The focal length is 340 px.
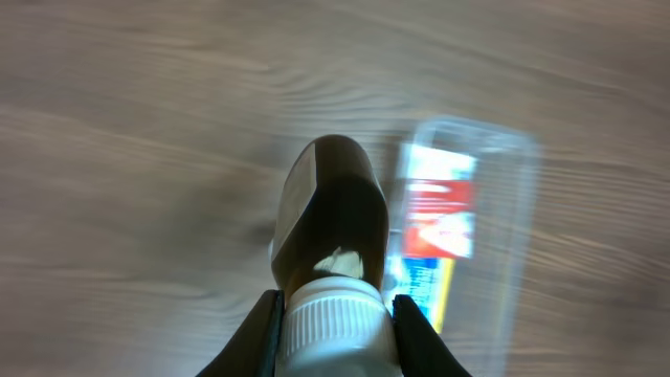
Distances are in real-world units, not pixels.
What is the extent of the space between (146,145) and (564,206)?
55.5 centimetres

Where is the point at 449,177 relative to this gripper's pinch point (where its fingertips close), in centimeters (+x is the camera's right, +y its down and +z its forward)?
(13.3, -4.8, 30.2)

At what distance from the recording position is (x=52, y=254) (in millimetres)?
381

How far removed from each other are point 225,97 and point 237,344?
381mm

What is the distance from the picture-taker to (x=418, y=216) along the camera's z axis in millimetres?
367

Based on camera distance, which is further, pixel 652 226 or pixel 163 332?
pixel 652 226

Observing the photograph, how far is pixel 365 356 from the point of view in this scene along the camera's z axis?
0.07 metres

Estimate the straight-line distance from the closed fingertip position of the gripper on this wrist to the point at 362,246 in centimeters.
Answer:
2.0

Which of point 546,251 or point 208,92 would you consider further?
point 546,251

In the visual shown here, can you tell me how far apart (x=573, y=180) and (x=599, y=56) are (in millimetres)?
180

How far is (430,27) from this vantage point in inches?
17.15

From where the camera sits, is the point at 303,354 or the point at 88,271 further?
the point at 88,271

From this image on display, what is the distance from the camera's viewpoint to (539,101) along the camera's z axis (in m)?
0.46

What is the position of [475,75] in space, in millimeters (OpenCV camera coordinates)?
(184, -151, 448)

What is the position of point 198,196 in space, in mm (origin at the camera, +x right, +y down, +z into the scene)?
(-164, 8, 402)

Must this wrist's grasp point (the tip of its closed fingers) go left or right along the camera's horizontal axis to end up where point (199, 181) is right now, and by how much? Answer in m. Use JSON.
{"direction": "left", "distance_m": 0.161}

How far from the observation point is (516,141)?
0.46 metres

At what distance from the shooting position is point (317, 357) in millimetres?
72

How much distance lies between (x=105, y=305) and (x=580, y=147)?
0.65 meters

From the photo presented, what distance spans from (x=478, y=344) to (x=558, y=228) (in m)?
0.20

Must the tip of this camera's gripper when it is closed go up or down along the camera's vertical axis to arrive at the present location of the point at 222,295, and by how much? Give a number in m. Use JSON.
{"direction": "down", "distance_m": 0.095}

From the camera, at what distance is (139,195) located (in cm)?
39.2

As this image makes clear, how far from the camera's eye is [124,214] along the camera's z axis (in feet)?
1.28

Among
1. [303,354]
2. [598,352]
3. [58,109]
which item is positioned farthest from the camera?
[598,352]

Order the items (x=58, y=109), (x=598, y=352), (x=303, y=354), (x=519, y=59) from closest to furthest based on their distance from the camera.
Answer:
(x=303, y=354), (x=58, y=109), (x=519, y=59), (x=598, y=352)

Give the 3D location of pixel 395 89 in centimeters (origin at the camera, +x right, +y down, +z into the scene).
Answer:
(7.4, -12.7, 43.2)

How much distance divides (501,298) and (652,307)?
25.0 cm
